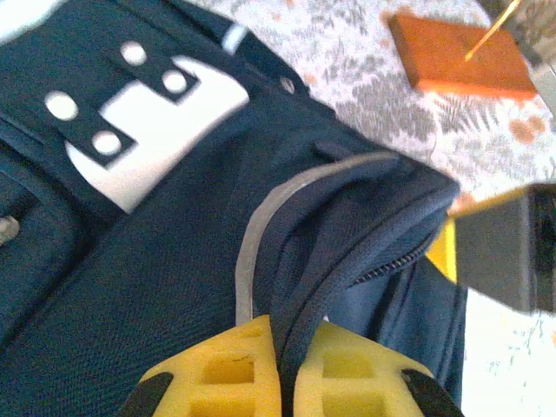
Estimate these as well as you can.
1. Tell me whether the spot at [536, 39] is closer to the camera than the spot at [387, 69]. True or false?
false
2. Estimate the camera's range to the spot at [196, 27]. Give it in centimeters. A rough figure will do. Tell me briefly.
Estimated at 27 centimeters.
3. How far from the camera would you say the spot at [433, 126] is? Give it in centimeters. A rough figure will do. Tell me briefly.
42 centimeters.
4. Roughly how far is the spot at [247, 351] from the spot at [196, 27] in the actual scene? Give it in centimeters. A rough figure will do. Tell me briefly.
Around 28 centimeters.
